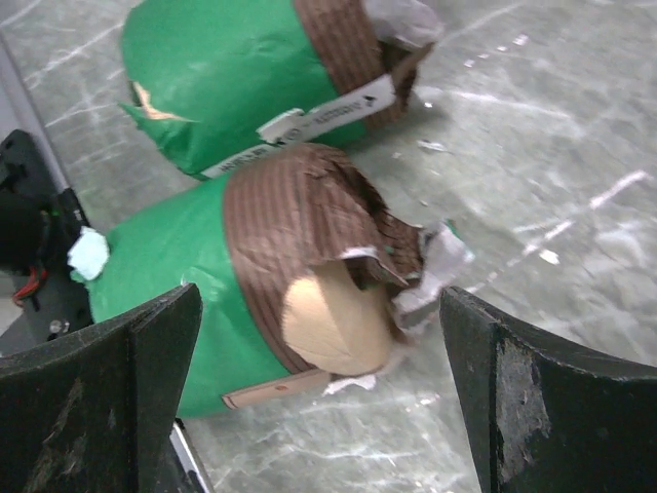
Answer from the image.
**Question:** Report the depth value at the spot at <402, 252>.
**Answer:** 0.198 meters.

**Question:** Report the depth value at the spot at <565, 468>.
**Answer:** 0.075 meters.

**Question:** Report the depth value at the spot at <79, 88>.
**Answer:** 0.356 meters.

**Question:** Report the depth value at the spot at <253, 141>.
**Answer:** 0.209 meters.

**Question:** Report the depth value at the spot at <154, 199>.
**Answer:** 0.312 meters.

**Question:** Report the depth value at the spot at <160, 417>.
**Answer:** 0.113 meters.

